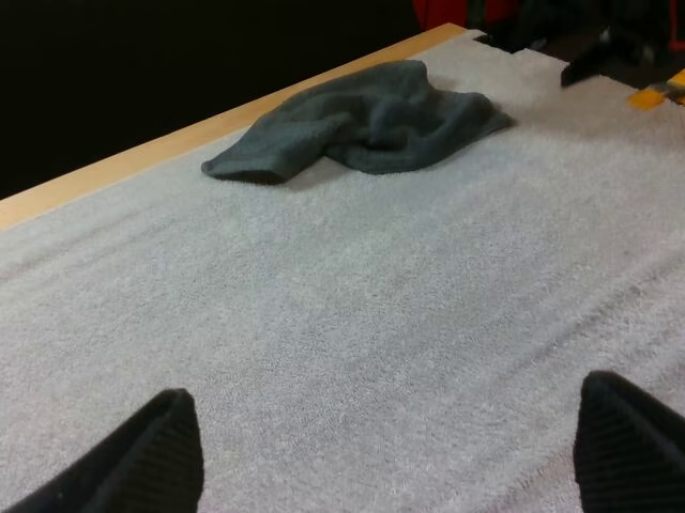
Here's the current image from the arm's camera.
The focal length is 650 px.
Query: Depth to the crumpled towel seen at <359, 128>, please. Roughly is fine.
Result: 675mm.
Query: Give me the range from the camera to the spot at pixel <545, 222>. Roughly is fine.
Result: 569mm.
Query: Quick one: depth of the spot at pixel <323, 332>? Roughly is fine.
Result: 494mm.
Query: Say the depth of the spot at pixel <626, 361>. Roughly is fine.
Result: 451mm.
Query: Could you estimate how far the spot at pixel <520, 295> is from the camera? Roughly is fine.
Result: 506mm.
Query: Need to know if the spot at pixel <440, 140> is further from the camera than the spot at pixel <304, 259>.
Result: Yes.
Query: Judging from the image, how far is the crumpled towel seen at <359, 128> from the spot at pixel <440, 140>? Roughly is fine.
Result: 85mm.
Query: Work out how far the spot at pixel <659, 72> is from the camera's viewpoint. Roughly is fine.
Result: 753mm.
